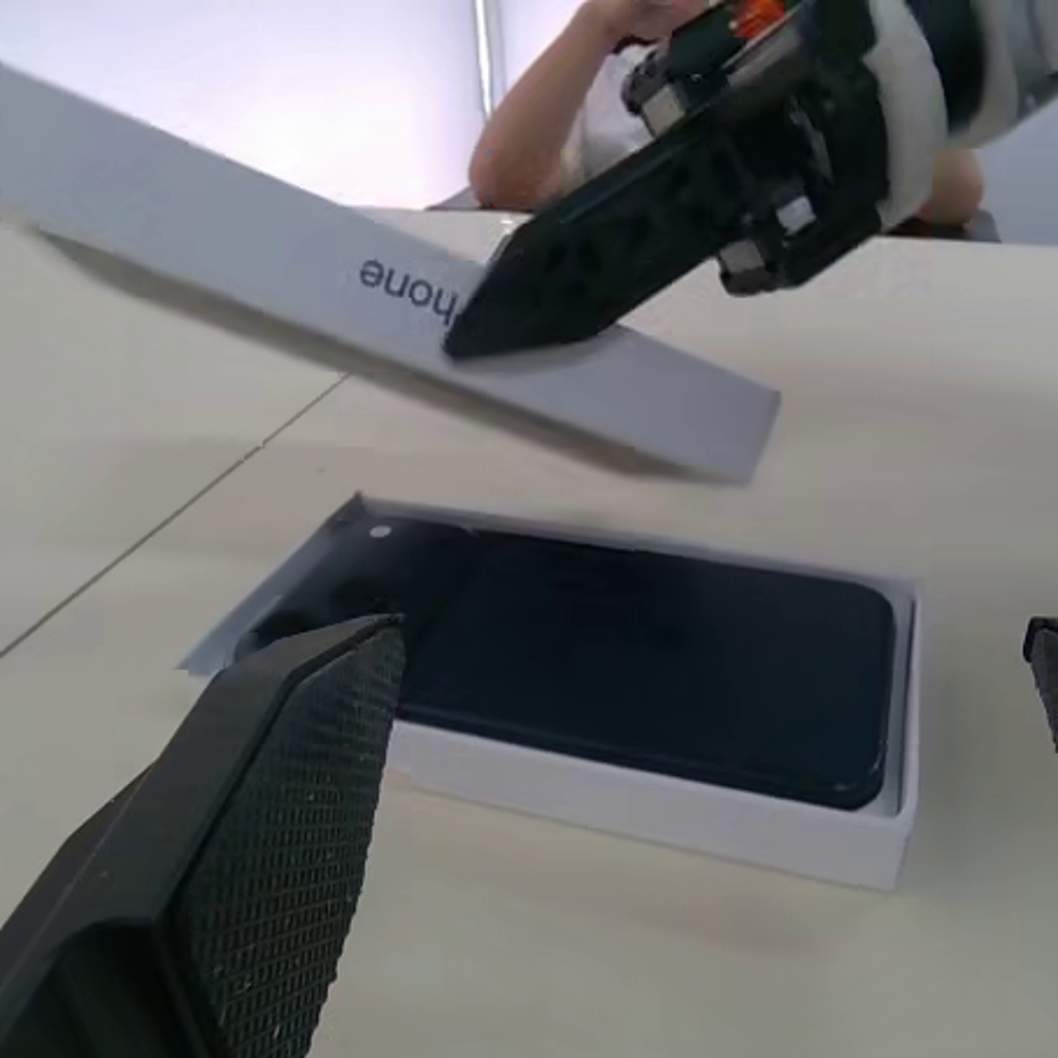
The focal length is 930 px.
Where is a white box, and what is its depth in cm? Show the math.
Pixel: (312, 245)
Edge pixels: (339, 337), (385, 225)
Apparent size = √((385 − 339)² + (337 − 225)²) = 121 px
Physical size ≈ 2.5 cm
Distance = focal length × physical size ÷ apparent size = 930 × 2.5 ÷ 121 = 19.2 cm
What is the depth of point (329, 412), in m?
0.392
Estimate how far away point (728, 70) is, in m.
0.184
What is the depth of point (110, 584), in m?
0.294
